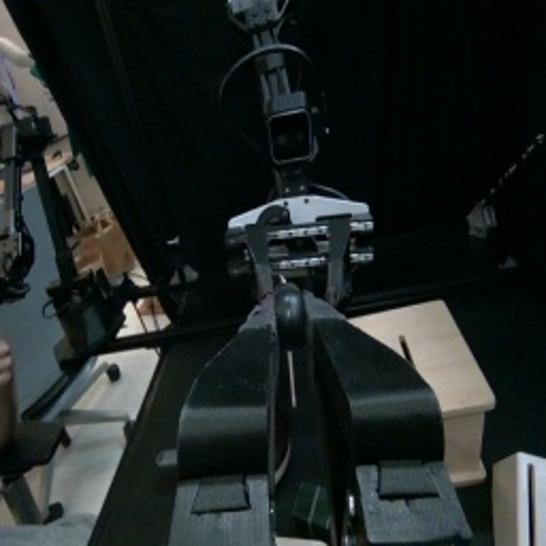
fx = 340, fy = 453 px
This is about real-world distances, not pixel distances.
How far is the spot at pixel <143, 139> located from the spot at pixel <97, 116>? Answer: about 0.110 m
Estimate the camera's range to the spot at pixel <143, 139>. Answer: about 0.720 m
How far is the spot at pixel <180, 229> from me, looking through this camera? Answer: about 0.823 m
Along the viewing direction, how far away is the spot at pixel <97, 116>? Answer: about 0.720 m
